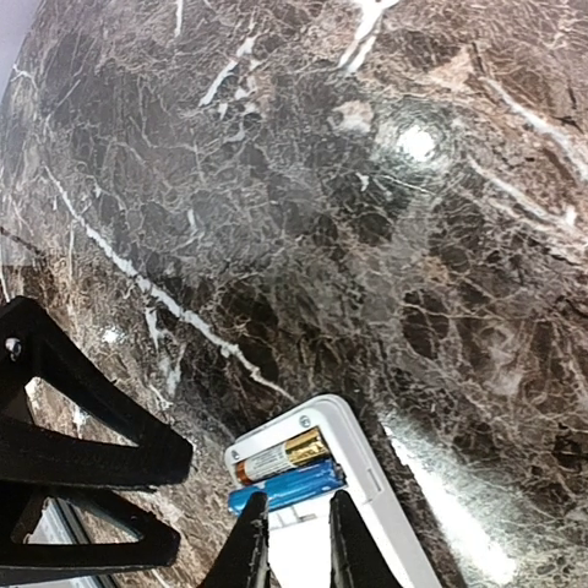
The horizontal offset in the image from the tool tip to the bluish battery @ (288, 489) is 3 millimetres to the left.
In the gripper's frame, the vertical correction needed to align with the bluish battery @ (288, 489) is 23 millimetres down.
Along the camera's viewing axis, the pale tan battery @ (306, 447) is 126 millimetres out.
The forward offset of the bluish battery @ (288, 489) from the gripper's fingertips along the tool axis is 24 millimetres.
